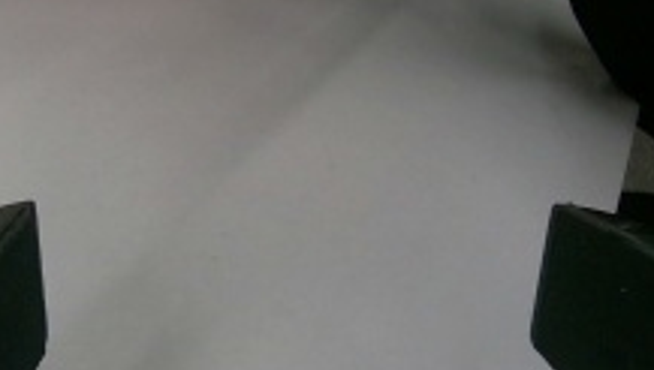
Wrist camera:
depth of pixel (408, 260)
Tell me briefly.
Roughly 22.2 cm from the viewpoint.
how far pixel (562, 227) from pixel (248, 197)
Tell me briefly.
Just about 12.4 cm.
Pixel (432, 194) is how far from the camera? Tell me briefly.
24.7 cm.
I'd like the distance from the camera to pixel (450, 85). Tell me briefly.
Depth: 29.4 cm.
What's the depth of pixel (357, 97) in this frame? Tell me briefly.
Maybe 26.2 cm.
